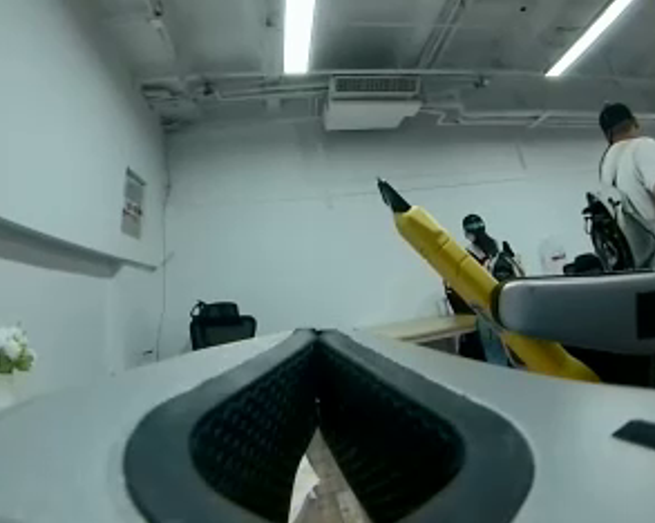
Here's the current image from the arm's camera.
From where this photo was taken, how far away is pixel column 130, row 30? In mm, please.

Roughly 1833 millimetres.

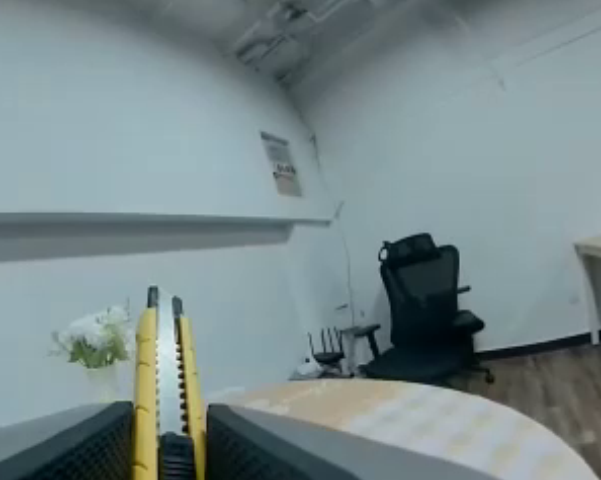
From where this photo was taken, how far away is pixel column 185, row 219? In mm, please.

Roughly 1510 millimetres.

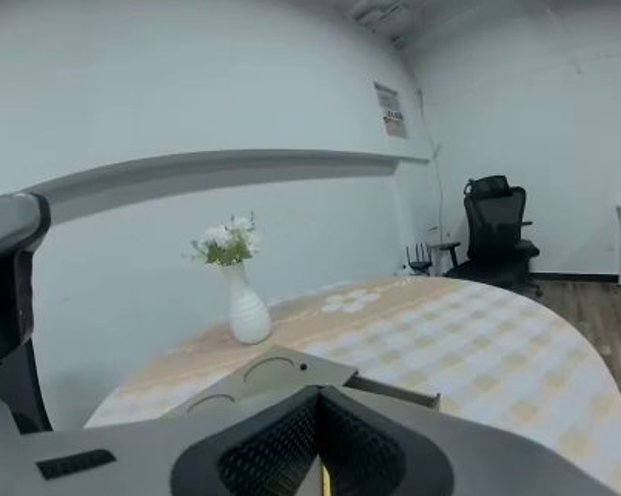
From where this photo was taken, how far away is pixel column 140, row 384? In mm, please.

Roughly 420 millimetres.

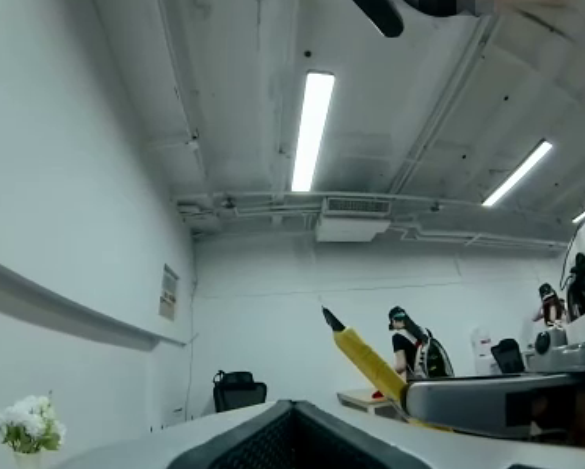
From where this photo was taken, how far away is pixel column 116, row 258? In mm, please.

Roughly 1402 millimetres.

